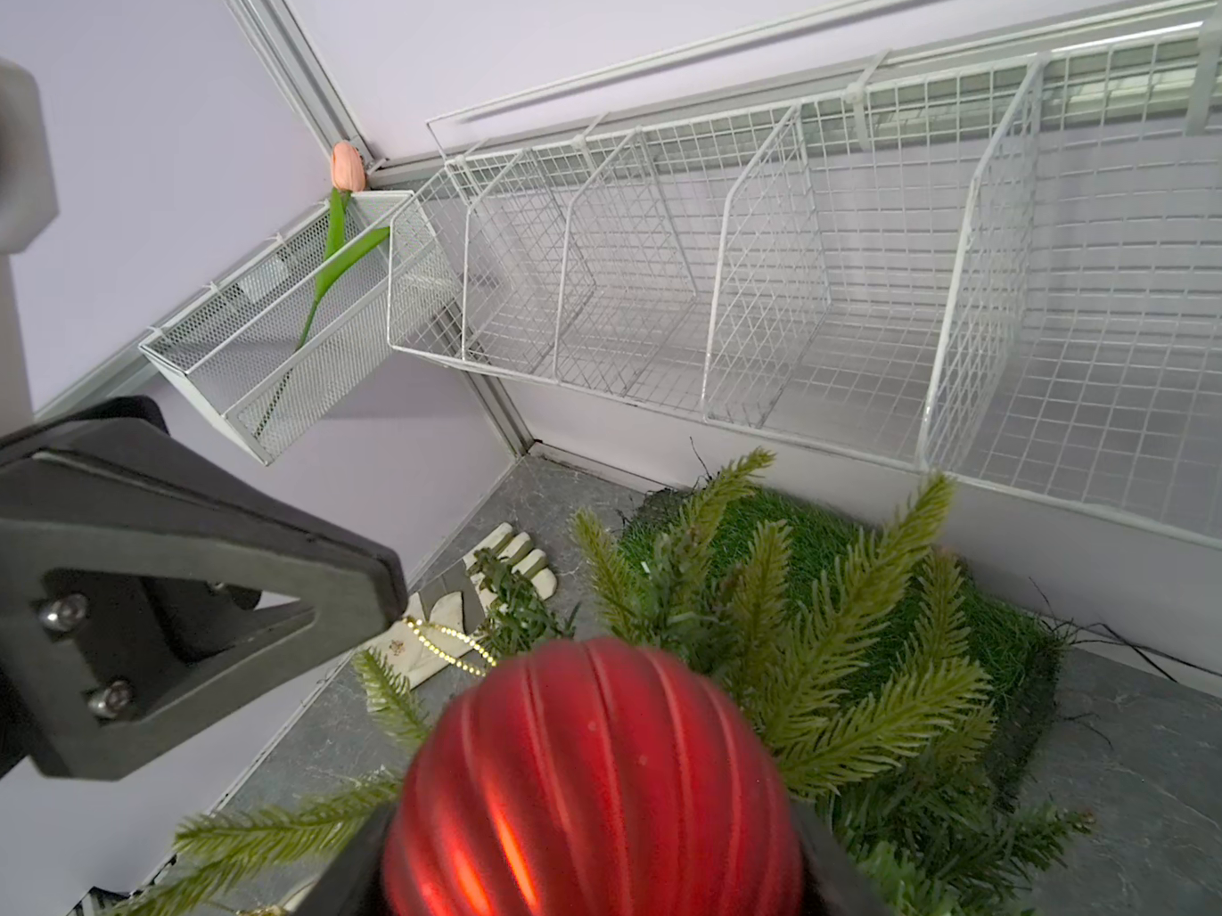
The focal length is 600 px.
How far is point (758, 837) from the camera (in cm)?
7.0
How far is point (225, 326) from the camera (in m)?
0.608
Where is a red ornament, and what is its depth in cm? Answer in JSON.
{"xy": [592, 868], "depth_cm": 6.4}
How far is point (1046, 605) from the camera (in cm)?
46.6
